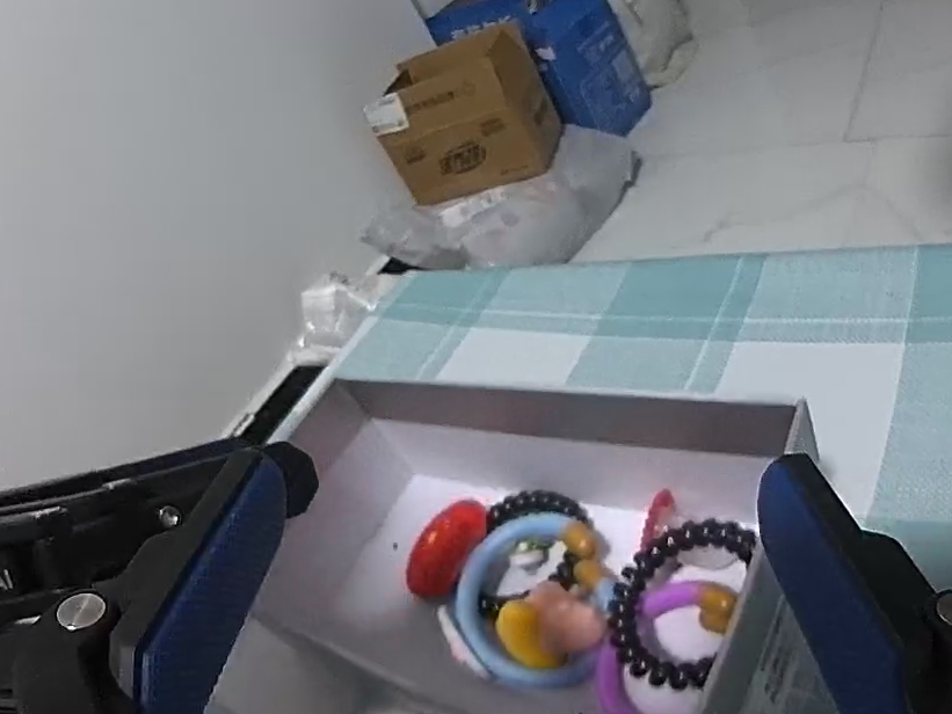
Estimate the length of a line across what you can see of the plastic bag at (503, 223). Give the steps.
Real span ≈ 42.4 cm
Edge pixels: (413, 265), (634, 163)
Apparent span = √((634 − 413)² + (265 − 163)²) = 243 px
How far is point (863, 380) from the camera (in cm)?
23.1
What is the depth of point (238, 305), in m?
1.078
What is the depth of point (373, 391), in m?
0.261
